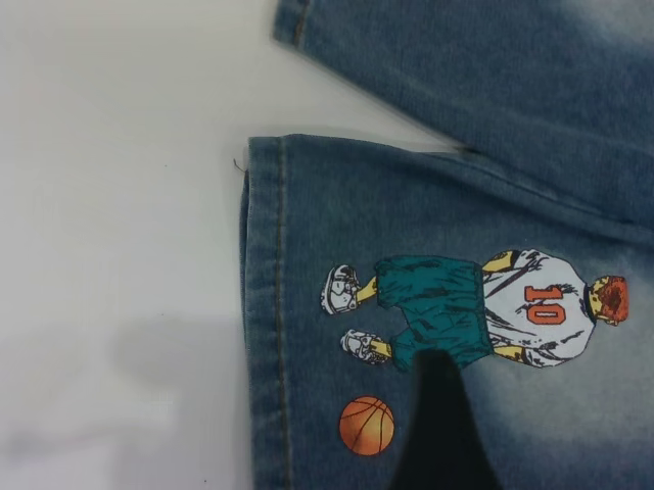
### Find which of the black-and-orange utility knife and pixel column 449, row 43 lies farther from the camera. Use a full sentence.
This image doesn't seem to have a black-and-orange utility knife in it.

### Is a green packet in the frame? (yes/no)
No

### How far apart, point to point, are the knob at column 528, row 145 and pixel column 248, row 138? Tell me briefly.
No knob in view, so I can't say.

### Can you tell how far pixel column 493, row 244 is from the camera? Tell me briefly.
Pixel column 493, row 244 is at a depth of 33.5cm.

### Find a leg and give the pixel.
column 449, row 306

